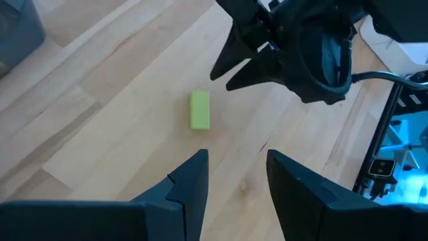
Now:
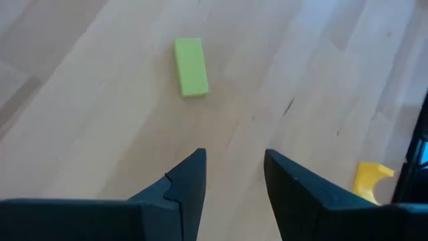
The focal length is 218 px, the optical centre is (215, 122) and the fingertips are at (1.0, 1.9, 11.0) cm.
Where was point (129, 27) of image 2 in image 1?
[162, 79]
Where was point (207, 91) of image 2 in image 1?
[208, 127]
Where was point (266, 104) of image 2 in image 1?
[248, 142]
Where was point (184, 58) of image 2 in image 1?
[196, 103]
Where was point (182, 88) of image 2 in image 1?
[192, 122]
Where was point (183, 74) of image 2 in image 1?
[194, 114]
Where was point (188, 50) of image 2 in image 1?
[200, 98]
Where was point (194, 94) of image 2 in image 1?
[199, 128]
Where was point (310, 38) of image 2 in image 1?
[283, 102]
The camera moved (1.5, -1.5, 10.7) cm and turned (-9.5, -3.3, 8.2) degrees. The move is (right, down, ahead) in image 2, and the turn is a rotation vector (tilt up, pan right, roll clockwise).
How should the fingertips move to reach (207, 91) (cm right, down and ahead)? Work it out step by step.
Match in image 1: (208, 127)
Lens distortion: small
Corrected for the turn = (208, 127) rotated by (9.5, 3.3, -8.2) degrees = (219, 91)
Disparity in x = 219 - 207 = 12 px
Pixels from centre = 219 - 215 = 4 px
Depth = (focal length × move right - pixels from centre × move ahead) / disparity = (218 × 1.5 - 4 × 10.7) / 12 = (327 - 42.8) / 12 = 284.2 / 12 = 23.7 cm
Right of the camera = (x - centre x) × depth / focal length = (207 - 215) × 23.7 / 218 = -0.9 cm
Down from the camera = (y - centre y) × depth / focal length = (91 - 122) × 23.7 / 218 = -3.4 cm
Offset = (right, down, depth) - fingertips = (-0.9, -3.4, 23.7) - (1.0, 1.9, 11.0) = (-1.9, -5.3, 12.7) cm
Between the fingers? no
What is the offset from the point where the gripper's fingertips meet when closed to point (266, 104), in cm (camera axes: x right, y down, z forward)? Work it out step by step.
Match in image 1: (248, 142)
Lens distortion: small
Corrected for the turn = (248, 142) rotated by (9.5, 3.3, -8.2) degrees = (261, 100)
Disparity in x = 261 - 266 = -5 px, too small to triangulate
Depth ≈ 27.4 cm
Right of the camera = (x - centre x) × depth / focal length = (266 - 215) × 27.4 / 218 = 6.4 cm
Down from the camera = (y - centre y) × depth / focal length = (104 - 122) × 27.4 / 218 = -2.3 cm
Offset = (right, down, depth) - fingertips = (6.4, -2.3, 27.4) - (1.0, 1.9, 11.0) = (5.4, -4.2, 16.4) cm
Between the fingers? no
